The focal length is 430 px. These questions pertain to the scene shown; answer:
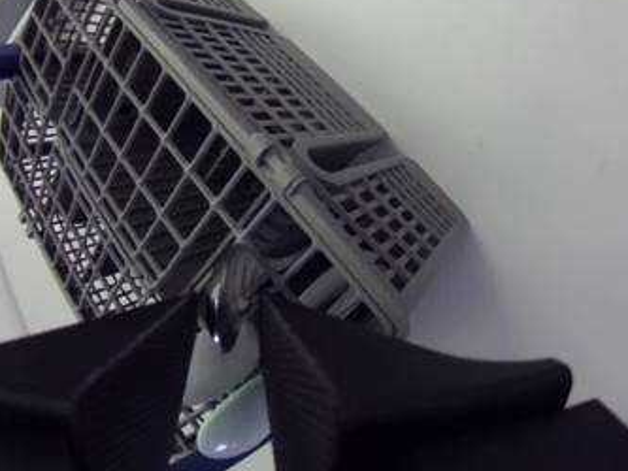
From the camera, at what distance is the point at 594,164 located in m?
0.169

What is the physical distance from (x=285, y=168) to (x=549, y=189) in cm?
14.1

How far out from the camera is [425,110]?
204 mm

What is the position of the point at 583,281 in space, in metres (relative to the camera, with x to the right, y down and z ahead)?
(0.137, 0.026, 0.184)

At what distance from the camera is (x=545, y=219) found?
188 mm

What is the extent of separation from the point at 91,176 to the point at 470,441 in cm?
16.6

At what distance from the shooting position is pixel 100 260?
0.168 meters

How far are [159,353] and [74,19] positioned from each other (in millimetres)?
150

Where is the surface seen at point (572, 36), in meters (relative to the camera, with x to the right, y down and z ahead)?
(0.125, -0.086, 0.158)

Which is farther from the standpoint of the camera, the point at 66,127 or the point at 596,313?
the point at 596,313

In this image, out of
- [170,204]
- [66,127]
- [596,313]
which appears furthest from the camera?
[596,313]

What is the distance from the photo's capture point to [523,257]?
0.198 m

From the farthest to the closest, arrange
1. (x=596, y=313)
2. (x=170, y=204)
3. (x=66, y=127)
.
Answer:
1. (x=596, y=313)
2. (x=66, y=127)
3. (x=170, y=204)

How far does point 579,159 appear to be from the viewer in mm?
172

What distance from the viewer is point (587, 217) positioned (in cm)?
17.7

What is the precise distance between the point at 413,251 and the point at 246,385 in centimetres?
6.9

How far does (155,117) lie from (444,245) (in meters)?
0.117

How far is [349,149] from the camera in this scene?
0.172 m

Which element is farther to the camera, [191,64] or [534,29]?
[534,29]

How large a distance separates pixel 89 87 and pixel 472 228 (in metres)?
0.190

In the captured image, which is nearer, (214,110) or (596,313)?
(214,110)

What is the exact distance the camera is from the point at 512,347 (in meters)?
0.209

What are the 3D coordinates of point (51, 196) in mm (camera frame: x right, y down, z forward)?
(-127, -17, 180)
